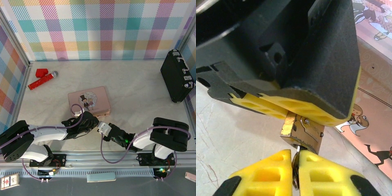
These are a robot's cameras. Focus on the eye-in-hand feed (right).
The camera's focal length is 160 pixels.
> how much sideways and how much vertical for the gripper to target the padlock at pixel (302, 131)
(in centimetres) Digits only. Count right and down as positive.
(0.3, -2.1)
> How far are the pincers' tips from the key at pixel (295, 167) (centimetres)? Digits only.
1.6
